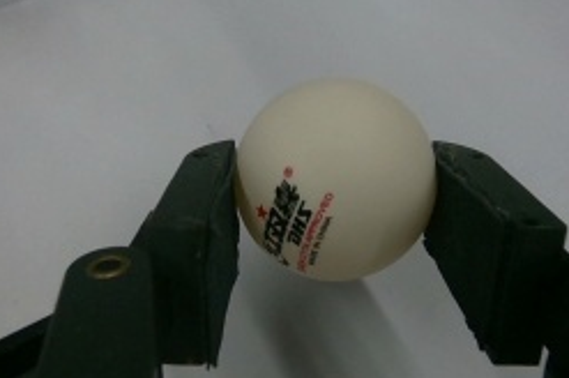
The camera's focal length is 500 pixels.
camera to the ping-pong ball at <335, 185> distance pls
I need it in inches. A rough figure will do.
About 3in from the camera.
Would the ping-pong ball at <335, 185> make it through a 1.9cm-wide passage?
No
